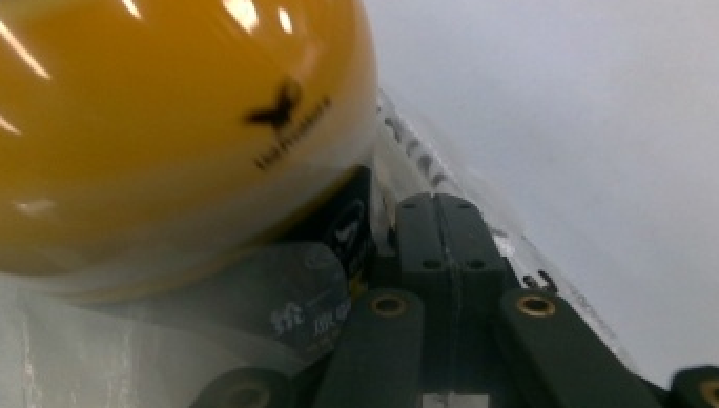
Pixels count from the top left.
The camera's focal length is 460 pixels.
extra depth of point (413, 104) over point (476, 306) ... 13.4 cm.
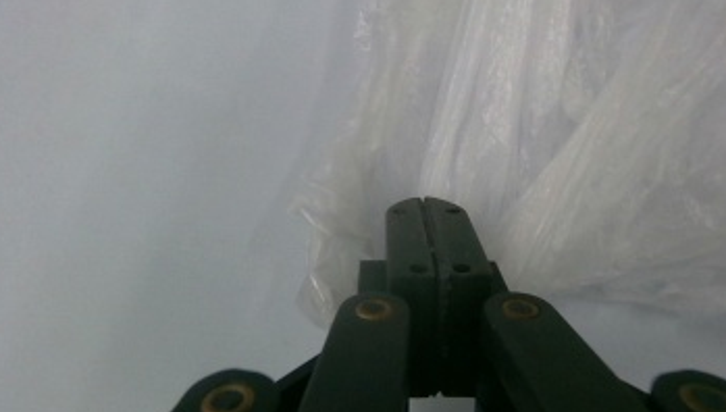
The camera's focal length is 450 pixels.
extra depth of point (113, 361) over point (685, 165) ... 4.0 cm.
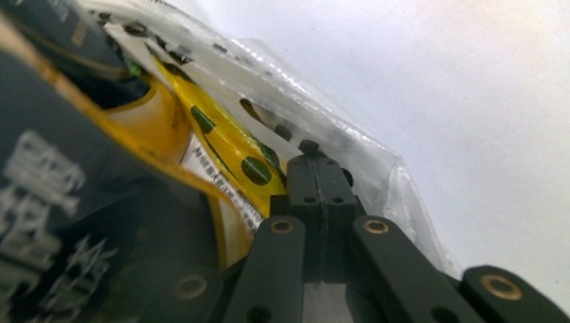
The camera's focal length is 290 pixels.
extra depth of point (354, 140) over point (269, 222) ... 2.8 cm.
